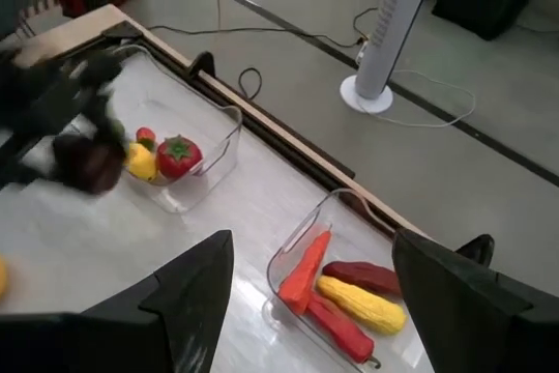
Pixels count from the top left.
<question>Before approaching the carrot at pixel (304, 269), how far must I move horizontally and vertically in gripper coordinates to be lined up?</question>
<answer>Right: 0.8 inches and down: 7.8 inches.</answer>
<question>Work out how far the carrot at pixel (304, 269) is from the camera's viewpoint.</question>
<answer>17.3 inches.</answer>
